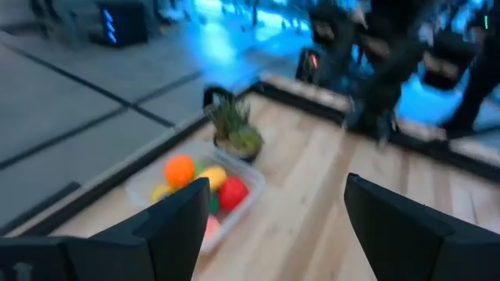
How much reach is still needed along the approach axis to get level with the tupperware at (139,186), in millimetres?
Something like 256 mm.
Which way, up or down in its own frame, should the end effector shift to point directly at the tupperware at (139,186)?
The gripper should go down.
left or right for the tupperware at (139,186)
It's left for the tupperware at (139,186).
